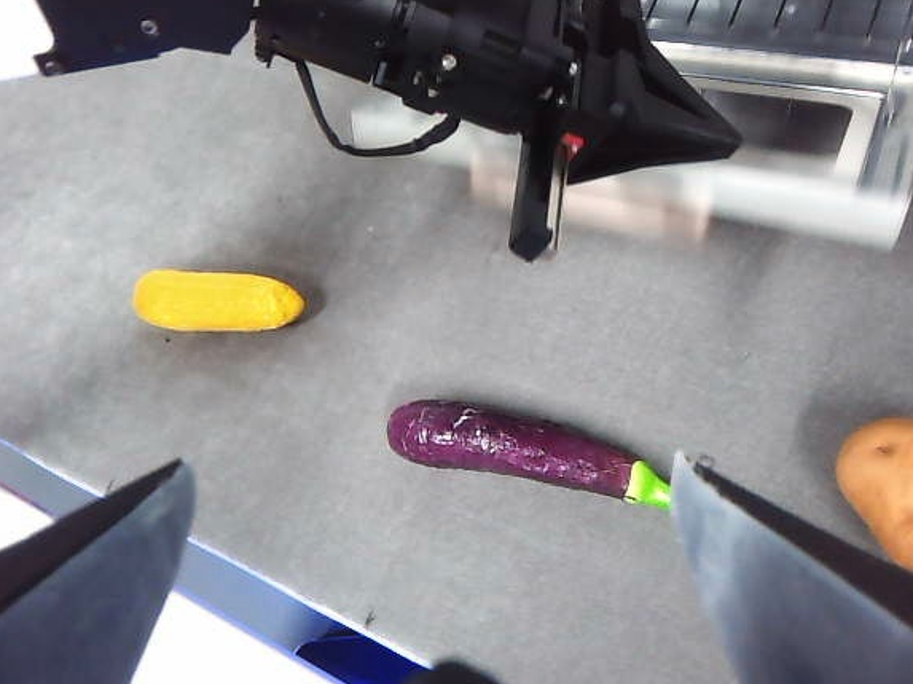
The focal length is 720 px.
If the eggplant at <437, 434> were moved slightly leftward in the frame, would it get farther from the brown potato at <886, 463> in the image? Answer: yes
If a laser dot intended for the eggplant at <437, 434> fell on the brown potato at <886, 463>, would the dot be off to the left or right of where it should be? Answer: right
